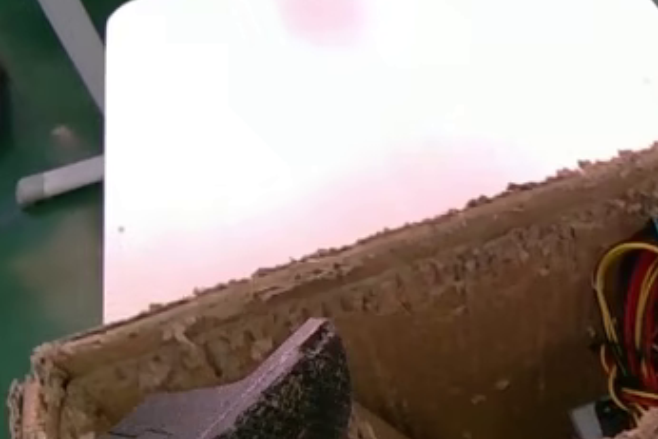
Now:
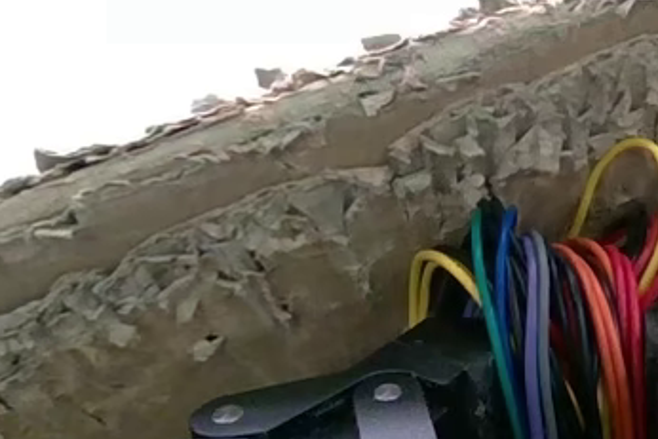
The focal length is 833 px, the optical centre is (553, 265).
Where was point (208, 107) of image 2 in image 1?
[566, 172]
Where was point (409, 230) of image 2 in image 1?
[628, 228]
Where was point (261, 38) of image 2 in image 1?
[466, 183]
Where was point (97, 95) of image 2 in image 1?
[358, 216]
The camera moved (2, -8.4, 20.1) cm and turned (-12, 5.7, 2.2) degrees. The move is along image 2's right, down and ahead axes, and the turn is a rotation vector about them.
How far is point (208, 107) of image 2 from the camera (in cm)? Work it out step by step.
Same point in image 1: (566, 172)
Lens distortion: small
Without the rotation = (566, 172) rotated by (12, -5.7, -2.2) degrees = (474, -11)
Shift in x = 474 - 208 = 266 px
Pixels from centre = 474 - 553 = -79 px
Depth = (focal length * move right - pixels from centre * move ahead) / shift = (833 * 2 - (-79) * 20.1) / 266 = (1666 - (-1587.9)) / 266 = 3253.9 / 266 = 12.2 cm
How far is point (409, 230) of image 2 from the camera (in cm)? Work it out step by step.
Same point in image 1: (628, 228)
Lens distortion: small
Without the rotation = (628, 228) rotated by (12, -5.7, -2.2) degrees = (541, 48)
Shift in y = 48 - 230 = -182 px
Pixels from centre = 48 - 265 = -217 px
Depth = (focal length * move down - pixels from centre * move ahead) / shift = (833 * (-8.4) - (-217) * 20.1) / (-182) = (-6997.2 - (-4361.7)) / (-182) = -2635.5 / (-182) = 14.5 cm
